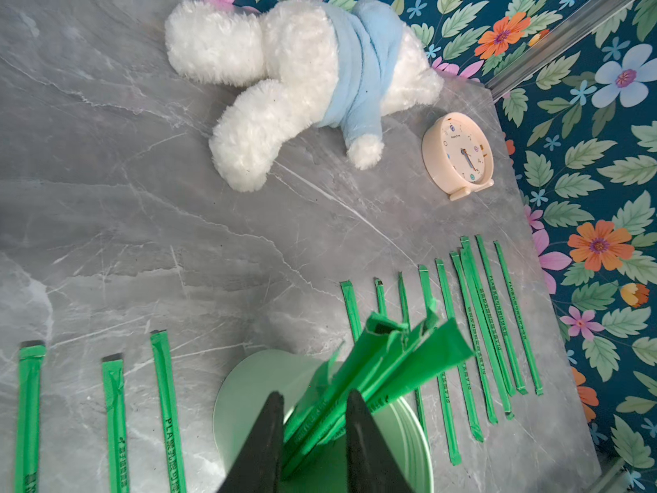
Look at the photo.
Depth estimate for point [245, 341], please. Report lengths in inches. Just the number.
10.5
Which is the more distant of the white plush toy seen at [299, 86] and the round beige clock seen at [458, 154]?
round beige clock
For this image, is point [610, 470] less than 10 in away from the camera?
no
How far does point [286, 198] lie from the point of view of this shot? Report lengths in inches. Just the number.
12.7
